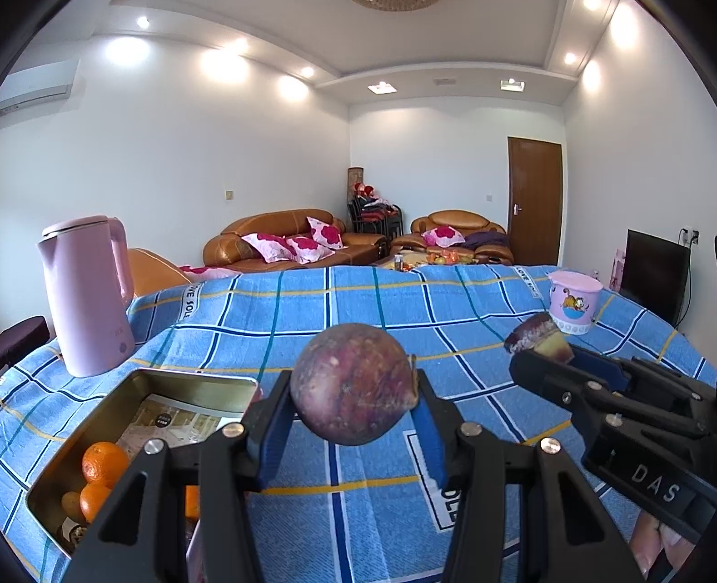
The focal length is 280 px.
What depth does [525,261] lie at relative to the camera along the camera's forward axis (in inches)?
145.18

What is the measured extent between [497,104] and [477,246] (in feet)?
7.94

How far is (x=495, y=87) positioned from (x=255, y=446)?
179.80 inches

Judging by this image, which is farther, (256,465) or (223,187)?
(223,187)

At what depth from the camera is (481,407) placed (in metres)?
0.23

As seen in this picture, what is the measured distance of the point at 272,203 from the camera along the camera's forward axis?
303.0 centimetres

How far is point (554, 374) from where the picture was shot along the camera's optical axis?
0.10 meters

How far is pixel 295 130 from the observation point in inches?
123.55

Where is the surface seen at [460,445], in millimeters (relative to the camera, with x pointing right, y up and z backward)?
(31, -46, -70)

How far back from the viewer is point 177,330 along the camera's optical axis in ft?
1.10

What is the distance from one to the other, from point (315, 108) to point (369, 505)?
14.280ft

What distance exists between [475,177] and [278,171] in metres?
2.82

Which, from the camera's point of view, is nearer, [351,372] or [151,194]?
[351,372]

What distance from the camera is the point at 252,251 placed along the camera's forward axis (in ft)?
7.56

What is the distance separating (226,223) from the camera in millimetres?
2515

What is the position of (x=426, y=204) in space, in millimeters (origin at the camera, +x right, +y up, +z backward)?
(1062, 1362, -4117)

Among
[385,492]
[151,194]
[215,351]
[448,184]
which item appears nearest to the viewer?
[385,492]

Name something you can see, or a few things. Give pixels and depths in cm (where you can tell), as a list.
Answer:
- kettle (87, 300)
- tin (146, 386): 21.2 cm
- counter (360, 304): 41.5 cm
- round purple fruit (356, 389): 8.8 cm
